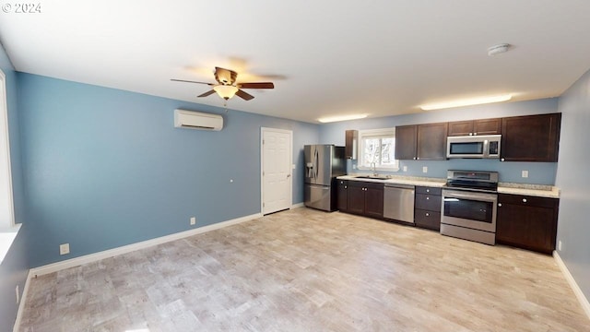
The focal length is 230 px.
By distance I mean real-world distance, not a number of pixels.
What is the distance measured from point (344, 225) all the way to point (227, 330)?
327 cm

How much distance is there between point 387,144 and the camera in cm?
561

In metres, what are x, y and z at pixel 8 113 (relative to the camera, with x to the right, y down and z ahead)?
(-2.84, -0.52, 2.28)

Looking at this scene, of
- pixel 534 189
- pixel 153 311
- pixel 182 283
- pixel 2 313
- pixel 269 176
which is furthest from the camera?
pixel 269 176

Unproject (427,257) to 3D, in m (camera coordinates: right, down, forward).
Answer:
(1.90, 1.32, 3.30)

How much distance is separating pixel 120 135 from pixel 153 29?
2.27 meters

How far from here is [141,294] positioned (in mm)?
2449

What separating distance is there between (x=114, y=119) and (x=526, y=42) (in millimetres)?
4745

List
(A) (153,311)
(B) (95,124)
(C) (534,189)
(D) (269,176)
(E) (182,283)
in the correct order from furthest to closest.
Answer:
(D) (269,176), (C) (534,189), (B) (95,124), (E) (182,283), (A) (153,311)

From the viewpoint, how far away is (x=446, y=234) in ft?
13.7

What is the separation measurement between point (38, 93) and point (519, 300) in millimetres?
5861

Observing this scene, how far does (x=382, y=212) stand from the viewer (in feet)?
16.6

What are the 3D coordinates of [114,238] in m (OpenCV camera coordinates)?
(-2.63, 1.06, 3.35)

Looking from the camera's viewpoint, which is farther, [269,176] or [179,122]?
[269,176]

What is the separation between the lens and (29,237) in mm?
2730

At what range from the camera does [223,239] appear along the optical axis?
159 inches

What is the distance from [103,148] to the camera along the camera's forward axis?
3217mm

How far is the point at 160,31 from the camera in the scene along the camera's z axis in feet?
5.85

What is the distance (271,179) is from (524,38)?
4.70 metres

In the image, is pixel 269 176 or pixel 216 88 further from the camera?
pixel 269 176

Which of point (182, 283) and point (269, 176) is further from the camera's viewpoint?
point (269, 176)

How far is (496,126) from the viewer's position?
3959 millimetres

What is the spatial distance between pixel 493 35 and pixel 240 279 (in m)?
3.38
